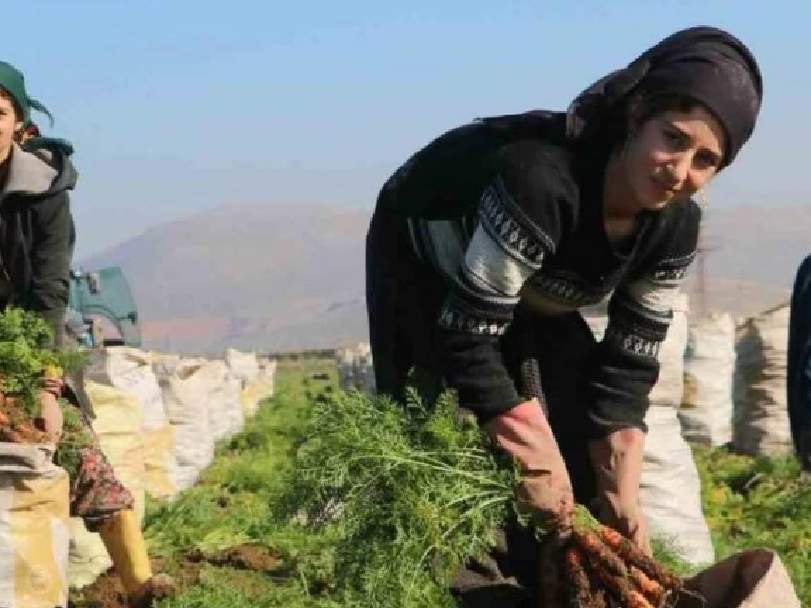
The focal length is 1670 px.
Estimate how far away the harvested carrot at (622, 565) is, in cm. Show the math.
Edge pixels: (570, 527), (665, 603)
True span ≈ 31.2 cm
Apparent span = √((665 − 570)² + (603 − 527)²) = 122 px
Distance from the camera = focal length × true span / apparent span = 1670 × 31.2 / 122 = 427.1 cm
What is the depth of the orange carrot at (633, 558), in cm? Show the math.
Edge pixels: (596, 529), (674, 592)
True span ≈ 26.3 cm
Apparent span = √((674 − 596)² + (592 − 529)²) = 100 px
Distance from the camera = focal length × true span / apparent span = 1670 × 26.3 / 100 = 439.2 cm
